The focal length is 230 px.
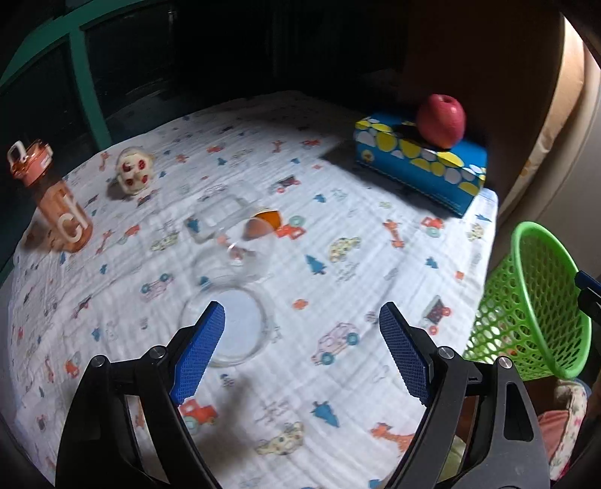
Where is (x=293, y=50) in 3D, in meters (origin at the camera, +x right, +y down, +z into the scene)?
(-0.030, -0.661, 0.595)

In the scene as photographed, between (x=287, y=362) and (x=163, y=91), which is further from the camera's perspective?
(x=163, y=91)

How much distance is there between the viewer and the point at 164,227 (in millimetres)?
302

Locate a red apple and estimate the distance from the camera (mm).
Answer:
(441, 120), 248 mm

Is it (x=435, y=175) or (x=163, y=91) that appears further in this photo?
(x=163, y=91)

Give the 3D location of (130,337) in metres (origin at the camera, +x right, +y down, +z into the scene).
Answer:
(-0.200, 0.111, 0.198)

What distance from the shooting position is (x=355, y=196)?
342 millimetres

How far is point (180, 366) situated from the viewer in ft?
0.21

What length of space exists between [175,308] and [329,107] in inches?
24.90

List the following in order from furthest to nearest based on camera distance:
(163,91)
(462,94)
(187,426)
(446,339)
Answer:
(163,91), (462,94), (446,339), (187,426)

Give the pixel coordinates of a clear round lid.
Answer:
(233,331)

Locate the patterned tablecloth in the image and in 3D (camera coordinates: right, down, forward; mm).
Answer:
(357, 301), at (59, 62, 238)

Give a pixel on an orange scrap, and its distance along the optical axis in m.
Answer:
[269, 218], 0.289 m

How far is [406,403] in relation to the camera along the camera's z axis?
0.535 ft

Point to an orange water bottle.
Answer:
[56, 203]

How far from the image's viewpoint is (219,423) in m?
0.16

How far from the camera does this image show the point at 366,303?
0.773 feet

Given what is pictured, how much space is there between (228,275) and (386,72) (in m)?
0.63

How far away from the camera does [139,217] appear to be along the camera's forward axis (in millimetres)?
316

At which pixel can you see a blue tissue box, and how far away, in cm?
(421, 166), 30.2 cm

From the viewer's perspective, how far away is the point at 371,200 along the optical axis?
0.34m

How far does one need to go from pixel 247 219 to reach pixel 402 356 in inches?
10.63

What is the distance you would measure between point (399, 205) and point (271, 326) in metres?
0.25
